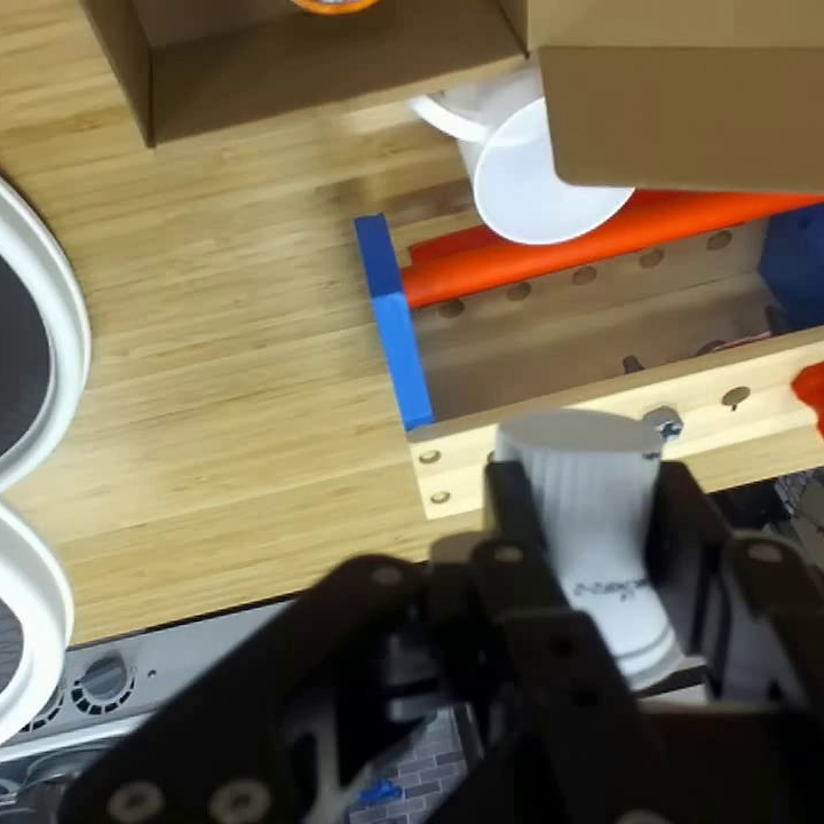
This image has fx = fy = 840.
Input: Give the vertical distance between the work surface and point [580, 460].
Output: 275 millimetres
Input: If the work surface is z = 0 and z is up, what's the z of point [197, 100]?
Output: 50 millimetres
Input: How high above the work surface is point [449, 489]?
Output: 121 millimetres
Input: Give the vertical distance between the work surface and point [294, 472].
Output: 0 millimetres
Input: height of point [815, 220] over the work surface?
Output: 52 millimetres
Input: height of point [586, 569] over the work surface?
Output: 290 millimetres
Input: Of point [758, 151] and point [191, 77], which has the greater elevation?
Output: point [758, 151]
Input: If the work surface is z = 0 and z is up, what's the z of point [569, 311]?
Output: 16 millimetres
